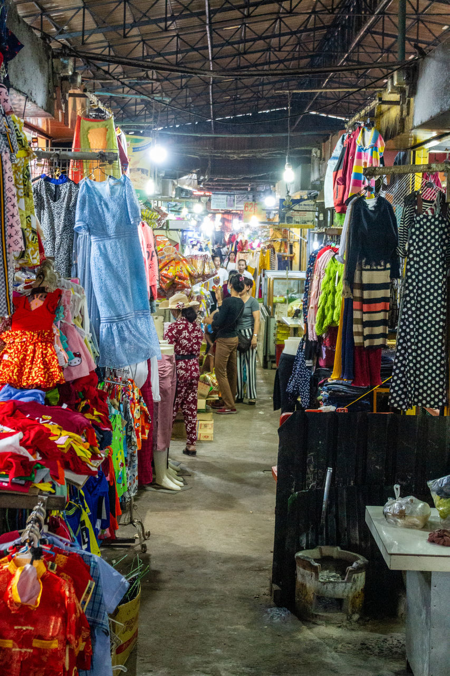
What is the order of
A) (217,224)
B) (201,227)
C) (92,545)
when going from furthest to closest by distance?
(217,224) → (201,227) → (92,545)

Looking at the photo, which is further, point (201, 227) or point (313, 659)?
point (201, 227)

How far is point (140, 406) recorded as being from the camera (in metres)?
4.77

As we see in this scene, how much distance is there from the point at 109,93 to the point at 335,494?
284 inches

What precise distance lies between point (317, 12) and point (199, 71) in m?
4.99

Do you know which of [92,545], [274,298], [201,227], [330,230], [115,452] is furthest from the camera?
[201,227]

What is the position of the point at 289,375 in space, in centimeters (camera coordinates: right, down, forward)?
(75, 44, 748)

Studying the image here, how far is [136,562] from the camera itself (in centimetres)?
387

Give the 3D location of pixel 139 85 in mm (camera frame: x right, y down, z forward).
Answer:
(-2017, -5958, 15062)

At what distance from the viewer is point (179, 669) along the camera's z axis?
11.3 ft

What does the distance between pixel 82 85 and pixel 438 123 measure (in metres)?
3.50

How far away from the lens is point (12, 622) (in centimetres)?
209

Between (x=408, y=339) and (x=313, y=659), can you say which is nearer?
(x=313, y=659)

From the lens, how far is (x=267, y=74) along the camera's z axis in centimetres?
685

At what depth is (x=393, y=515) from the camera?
131 inches

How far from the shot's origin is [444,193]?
4254mm

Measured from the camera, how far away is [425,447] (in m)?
4.10

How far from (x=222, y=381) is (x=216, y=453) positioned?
6.98 feet

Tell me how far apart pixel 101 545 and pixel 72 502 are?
1510 millimetres

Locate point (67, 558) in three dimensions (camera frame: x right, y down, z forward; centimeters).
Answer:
(-56, 79, 228)

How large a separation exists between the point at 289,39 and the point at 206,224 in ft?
43.3

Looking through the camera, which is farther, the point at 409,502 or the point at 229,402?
the point at 229,402

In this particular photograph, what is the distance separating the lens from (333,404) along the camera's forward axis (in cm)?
538
